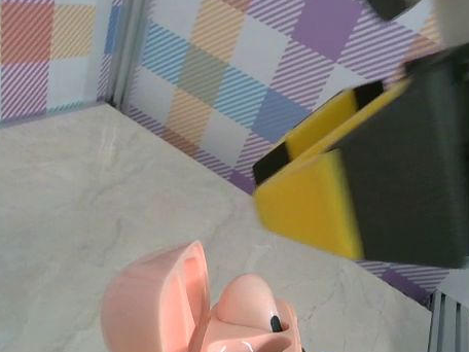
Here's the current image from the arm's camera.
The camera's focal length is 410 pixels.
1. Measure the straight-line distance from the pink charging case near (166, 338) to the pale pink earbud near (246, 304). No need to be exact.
2 centimeters
